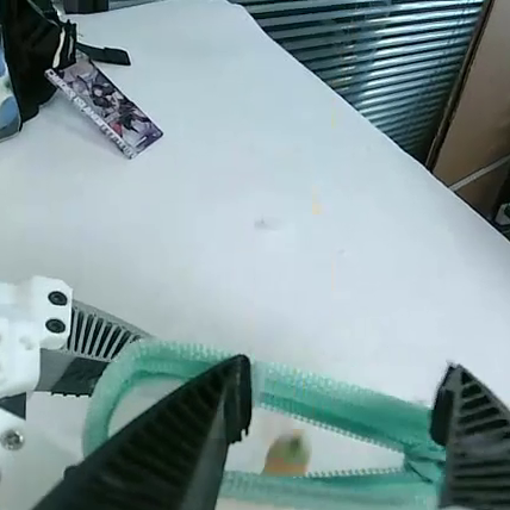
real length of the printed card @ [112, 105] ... 9.6 cm
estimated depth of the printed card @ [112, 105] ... 48.5 cm
